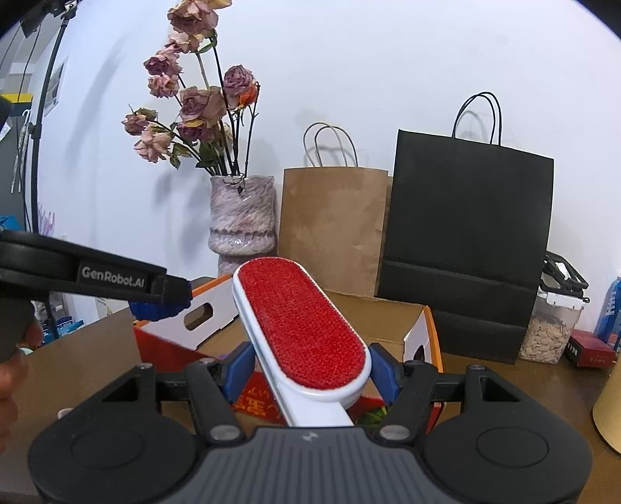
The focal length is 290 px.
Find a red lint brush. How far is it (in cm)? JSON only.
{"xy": [315, 363], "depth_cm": 12.2}
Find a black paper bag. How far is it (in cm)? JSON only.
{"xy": [470, 207], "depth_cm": 35.5}
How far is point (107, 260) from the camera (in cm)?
9.6
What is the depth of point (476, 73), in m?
0.361
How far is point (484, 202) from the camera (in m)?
0.344
